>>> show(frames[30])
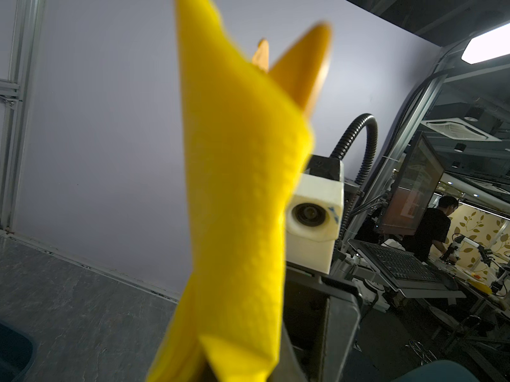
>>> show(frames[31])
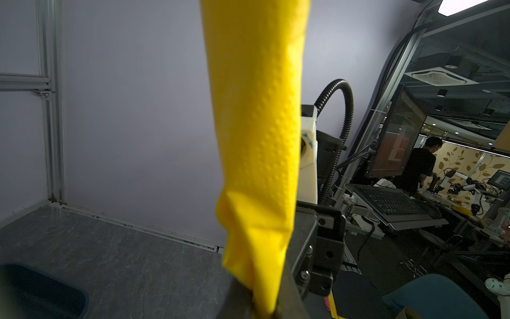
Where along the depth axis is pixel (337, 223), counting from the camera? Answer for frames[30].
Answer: about 0.135 m
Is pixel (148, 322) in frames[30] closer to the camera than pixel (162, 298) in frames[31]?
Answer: no
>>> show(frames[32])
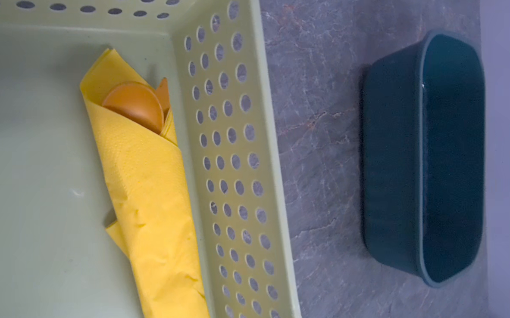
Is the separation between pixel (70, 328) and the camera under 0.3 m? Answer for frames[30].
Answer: no
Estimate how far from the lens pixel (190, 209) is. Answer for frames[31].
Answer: about 0.702 m
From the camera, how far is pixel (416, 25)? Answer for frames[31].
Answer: about 0.515 m
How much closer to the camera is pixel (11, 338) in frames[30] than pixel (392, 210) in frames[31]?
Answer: 0.208 m
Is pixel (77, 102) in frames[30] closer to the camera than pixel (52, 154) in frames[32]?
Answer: no
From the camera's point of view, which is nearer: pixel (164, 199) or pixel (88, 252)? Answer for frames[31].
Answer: pixel (88, 252)
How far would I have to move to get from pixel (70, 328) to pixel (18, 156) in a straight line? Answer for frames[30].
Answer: about 0.492 m
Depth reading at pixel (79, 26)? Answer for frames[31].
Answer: about 0.533 m
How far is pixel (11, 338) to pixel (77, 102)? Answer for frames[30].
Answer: about 0.533 m
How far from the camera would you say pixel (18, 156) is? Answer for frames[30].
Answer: about 0.603 m
